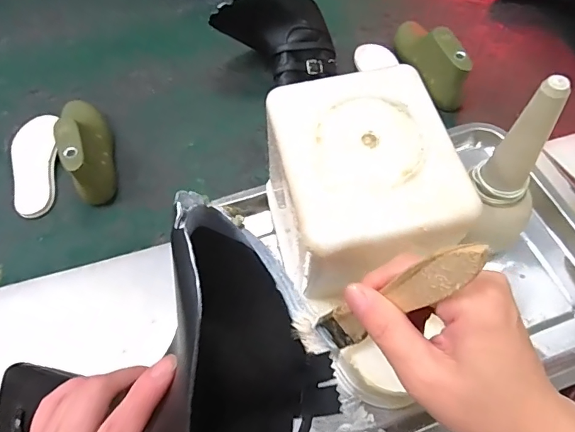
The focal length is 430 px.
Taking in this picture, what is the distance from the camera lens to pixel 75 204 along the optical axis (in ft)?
1.875

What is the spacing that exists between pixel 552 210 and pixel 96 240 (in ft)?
1.758

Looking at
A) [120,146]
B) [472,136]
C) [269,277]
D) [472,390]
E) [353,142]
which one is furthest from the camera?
[120,146]

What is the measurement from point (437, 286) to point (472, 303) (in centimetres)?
1.7

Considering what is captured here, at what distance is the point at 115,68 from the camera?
0.701 metres

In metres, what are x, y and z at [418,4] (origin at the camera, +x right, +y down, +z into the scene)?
(0.235, -0.379, 0.769)

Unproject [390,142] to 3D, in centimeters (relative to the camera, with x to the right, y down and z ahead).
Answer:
(7.7, -5.5, 32.0)

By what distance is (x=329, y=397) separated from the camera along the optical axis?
0.836 ft

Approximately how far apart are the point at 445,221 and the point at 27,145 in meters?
0.576

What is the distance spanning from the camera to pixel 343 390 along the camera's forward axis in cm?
38.5

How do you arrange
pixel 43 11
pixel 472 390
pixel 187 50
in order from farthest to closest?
1. pixel 43 11
2. pixel 187 50
3. pixel 472 390

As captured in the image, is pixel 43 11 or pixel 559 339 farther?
pixel 43 11

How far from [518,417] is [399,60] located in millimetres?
601

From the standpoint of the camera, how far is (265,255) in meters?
0.280

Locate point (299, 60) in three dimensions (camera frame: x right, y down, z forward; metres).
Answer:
(0.018, -0.222, 0.614)

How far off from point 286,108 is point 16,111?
1.742 ft

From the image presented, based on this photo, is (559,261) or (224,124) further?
(224,124)

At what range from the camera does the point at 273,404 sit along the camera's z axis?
0.260 metres

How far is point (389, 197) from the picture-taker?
302mm

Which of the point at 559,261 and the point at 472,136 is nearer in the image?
the point at 559,261

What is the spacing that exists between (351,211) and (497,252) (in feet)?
0.764

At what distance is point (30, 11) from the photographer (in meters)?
0.786

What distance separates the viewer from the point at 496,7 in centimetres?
74.5
